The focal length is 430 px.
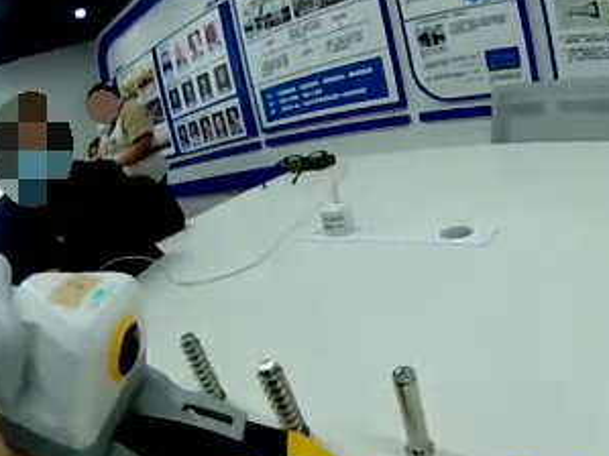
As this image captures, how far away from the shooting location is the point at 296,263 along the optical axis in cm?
53.8

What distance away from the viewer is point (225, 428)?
7.62 inches

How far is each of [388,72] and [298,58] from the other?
66.9 cm

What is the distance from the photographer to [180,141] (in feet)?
12.631

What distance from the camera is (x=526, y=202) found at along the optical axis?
532 millimetres

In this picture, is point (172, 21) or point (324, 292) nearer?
point (324, 292)

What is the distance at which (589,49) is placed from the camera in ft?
5.110

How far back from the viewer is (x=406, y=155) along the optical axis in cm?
109.1

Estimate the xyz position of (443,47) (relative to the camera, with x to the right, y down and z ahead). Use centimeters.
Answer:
(69.4, -97.5, 205.1)

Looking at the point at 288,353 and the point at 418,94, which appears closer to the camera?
the point at 288,353

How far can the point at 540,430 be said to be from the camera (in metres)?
0.188

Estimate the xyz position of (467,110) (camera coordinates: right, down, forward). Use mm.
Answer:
(845, -642, 2111)

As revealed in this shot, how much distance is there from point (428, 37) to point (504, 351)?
7.174 feet

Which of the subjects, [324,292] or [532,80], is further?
[532,80]

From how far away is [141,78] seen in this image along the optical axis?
391.1 centimetres

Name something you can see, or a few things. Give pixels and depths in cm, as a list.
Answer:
- bare pin [416,410]: 19.3 cm
- table [316,302]: 42.2 cm

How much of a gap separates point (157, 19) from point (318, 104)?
197.2cm

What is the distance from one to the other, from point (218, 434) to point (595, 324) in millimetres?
264
